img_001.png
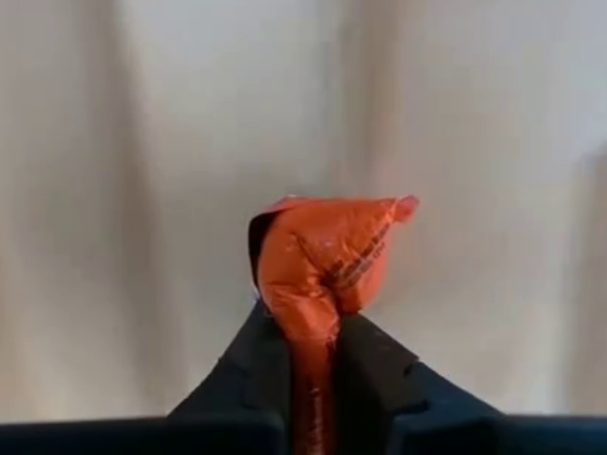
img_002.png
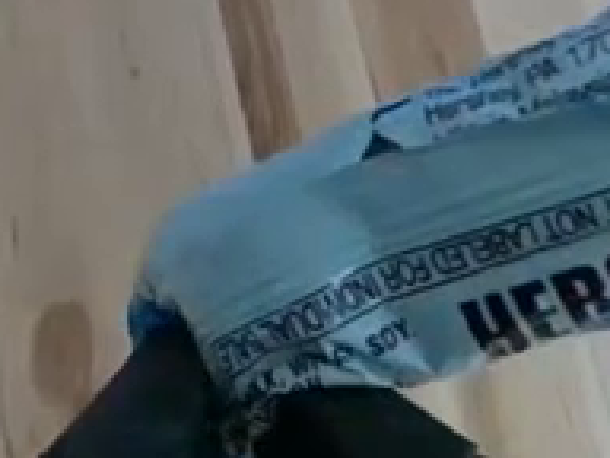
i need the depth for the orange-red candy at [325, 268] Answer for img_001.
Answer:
Along the camera's viewing axis, the orange-red candy at [325, 268] is 8.2 cm out.
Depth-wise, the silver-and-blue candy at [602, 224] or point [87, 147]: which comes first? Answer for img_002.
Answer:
Comparing the silver-and-blue candy at [602, 224] and point [87, 147], the smaller distance from the camera belongs to the silver-and-blue candy at [602, 224].
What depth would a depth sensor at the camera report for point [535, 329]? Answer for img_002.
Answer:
Looking through the camera, point [535, 329] is about 9.4 cm away.
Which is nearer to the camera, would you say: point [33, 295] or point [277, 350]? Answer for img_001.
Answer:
Between point [277, 350] and point [33, 295], the nearer to the camera turns out to be point [277, 350].
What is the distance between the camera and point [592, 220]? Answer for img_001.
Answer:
Point [592, 220] sits 9.0 cm from the camera.
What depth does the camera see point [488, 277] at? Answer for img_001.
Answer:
In camera coordinates, point [488, 277] has a depth of 9.4 cm.
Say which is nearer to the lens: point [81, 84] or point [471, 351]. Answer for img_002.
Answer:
Comparing point [81, 84] with point [471, 351], the nearer to the camera is point [471, 351].
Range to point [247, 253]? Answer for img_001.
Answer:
The distance from the camera to point [247, 253] comes out to 9.6 cm.
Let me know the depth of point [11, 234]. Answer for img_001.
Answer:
The distance from the camera to point [11, 234] is 9.8 cm.
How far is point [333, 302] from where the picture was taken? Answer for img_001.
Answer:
Point [333, 302] lies at roughly 8.4 cm from the camera.
